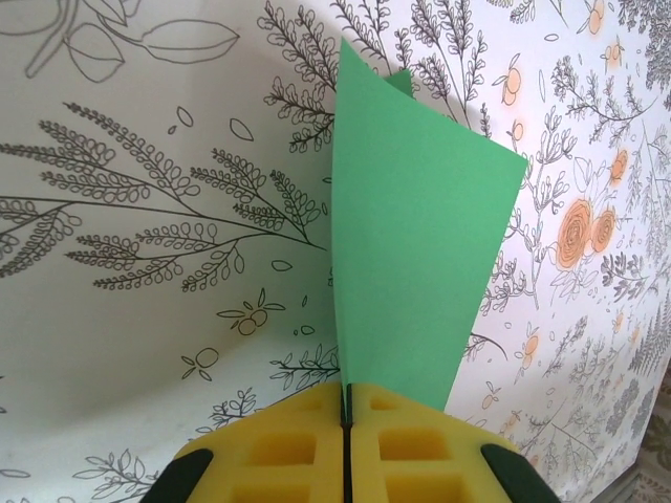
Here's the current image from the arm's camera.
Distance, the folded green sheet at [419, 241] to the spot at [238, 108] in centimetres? 6.7 cm.
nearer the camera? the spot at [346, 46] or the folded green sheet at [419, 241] The spot at [346, 46].
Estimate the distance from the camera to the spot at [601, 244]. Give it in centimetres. 25.2 cm.
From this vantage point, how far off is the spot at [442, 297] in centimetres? 14.5 cm.
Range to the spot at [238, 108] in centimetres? 9.5 cm.
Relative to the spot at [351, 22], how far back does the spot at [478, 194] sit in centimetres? 3.4 cm.
